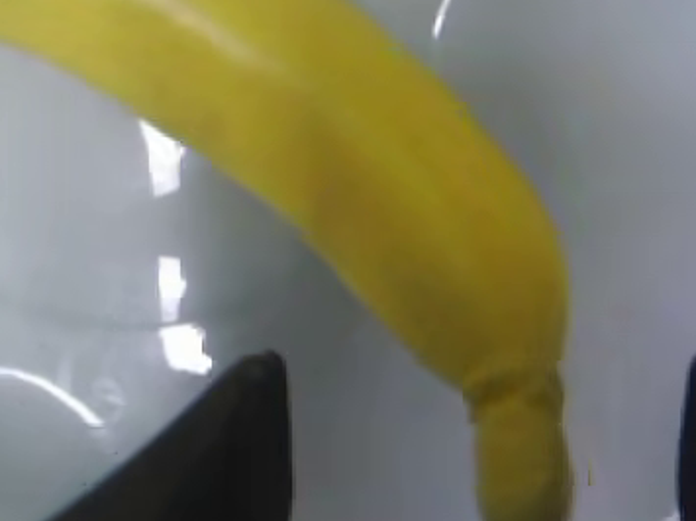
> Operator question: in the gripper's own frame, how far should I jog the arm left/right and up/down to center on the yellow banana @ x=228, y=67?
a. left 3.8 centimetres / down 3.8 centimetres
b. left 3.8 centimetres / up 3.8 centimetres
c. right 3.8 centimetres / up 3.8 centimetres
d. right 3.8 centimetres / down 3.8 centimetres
b
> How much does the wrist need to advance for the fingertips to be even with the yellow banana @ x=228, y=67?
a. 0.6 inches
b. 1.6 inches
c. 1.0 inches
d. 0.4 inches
b
